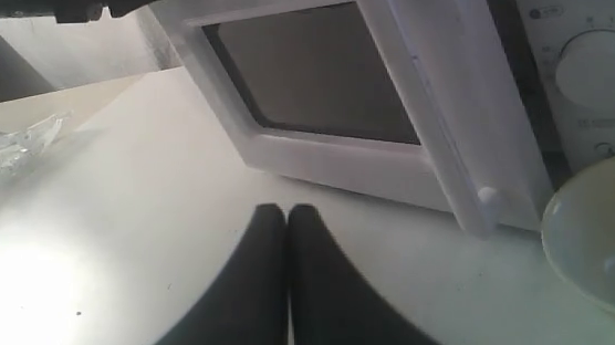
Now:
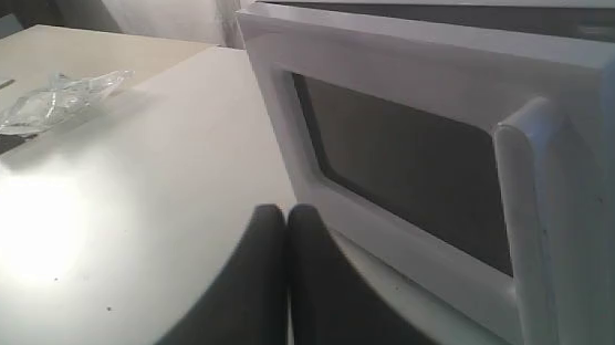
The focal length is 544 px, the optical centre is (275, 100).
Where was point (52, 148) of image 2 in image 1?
[1, 205]
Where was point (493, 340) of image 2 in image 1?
[436, 211]
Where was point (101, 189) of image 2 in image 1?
[55, 219]
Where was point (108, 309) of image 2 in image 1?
[77, 311]
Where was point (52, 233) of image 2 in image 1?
[12, 271]
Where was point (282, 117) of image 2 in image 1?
[205, 81]
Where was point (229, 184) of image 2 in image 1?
[179, 175]
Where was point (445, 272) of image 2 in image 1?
[381, 169]
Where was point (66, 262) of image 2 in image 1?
[30, 288]
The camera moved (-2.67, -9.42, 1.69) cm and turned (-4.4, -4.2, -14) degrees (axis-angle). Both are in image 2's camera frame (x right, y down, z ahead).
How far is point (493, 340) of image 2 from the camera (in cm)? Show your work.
Match in image 1: (436, 211)
Lens distortion: small
Corrected for the turn = (436, 211) rotated by (4.4, 4.2, 14) degrees = (450, 211)
Parallax in y = 211 - 340 = -129 px
Pixels from centre = 211 - 100 = 111 px
Depth = (focal length * move down - pixels from centre * move ahead) / parallax = (544 * (-9.42) - 111 * 1.69) / (-129) = (-5124.48 - 187.59) / (-129) = -5312.07 / (-129) = 41.2 cm
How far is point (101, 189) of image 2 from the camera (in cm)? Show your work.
Match in image 1: (55, 219)
Lens distortion: small
Corrected for the turn = (55, 219) rotated by (4.4, 4.2, 14) degrees = (85, 124)
Parallax in y = 124 - 189 = -65 px
Pixels from centre = 124 - 100 = 24 px
Depth = (focal length * move down - pixels from centre * move ahead) / parallax = (544 * (-9.42) - 24 * 1.69) / (-65) = (-5124.48 - 40.56) / (-65) = -5165.04 / (-65) = 79.5 cm
